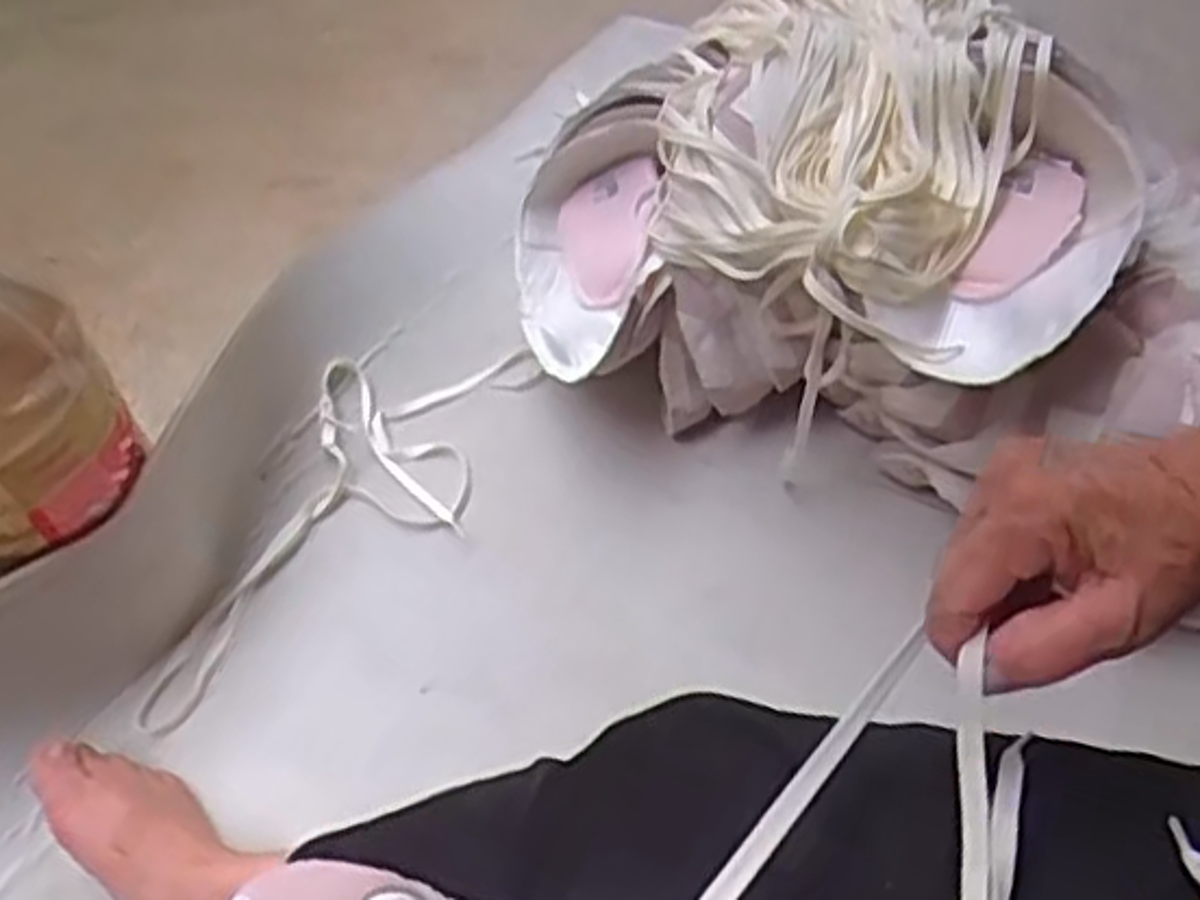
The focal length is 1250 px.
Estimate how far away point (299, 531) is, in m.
0.866
